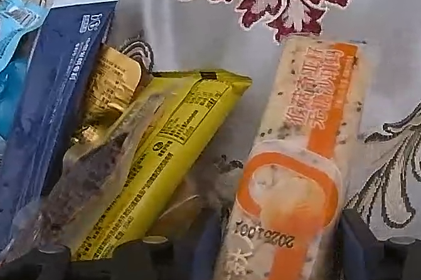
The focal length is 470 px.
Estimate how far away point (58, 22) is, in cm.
22.1
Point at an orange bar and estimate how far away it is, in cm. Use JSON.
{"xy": [299, 179], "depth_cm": 13.8}
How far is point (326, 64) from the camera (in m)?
0.16
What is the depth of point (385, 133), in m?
0.19
